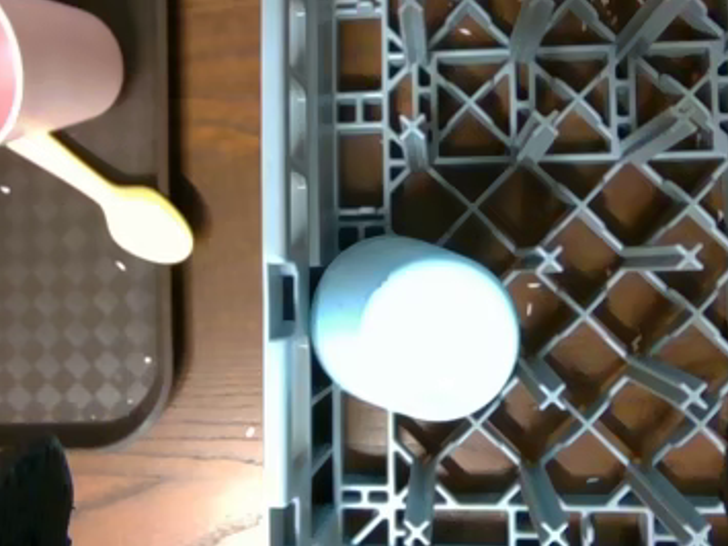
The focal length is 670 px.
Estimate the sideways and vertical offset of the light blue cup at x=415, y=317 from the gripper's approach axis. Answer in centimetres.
1.0 cm to the right, 4.6 cm down.
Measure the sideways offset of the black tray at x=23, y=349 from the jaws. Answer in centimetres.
20.4 cm to the left.
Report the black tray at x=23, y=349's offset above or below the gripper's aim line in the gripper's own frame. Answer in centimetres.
13.8 cm down.
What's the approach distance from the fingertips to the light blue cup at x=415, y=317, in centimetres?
About 12.4 cm.
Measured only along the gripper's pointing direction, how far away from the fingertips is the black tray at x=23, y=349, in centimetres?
About 24.1 cm.
